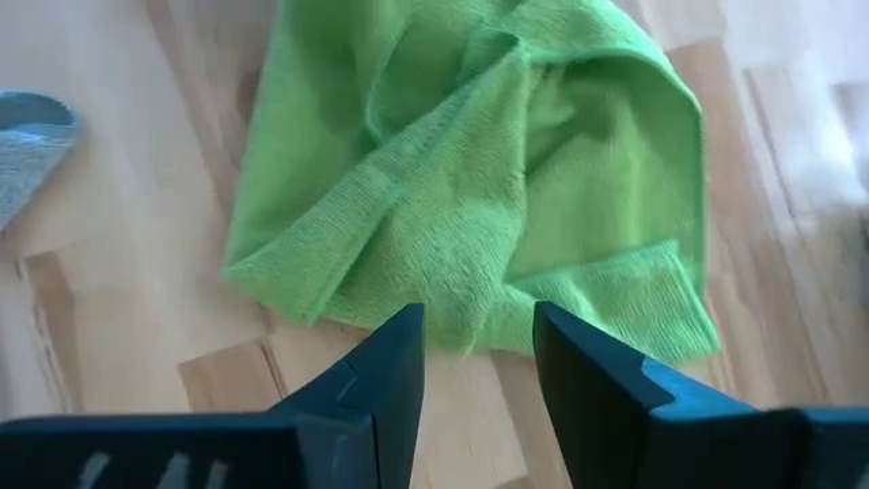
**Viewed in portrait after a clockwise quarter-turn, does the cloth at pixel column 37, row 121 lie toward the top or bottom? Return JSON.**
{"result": "top"}

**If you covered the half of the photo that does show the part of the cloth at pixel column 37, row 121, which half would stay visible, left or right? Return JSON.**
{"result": "right"}

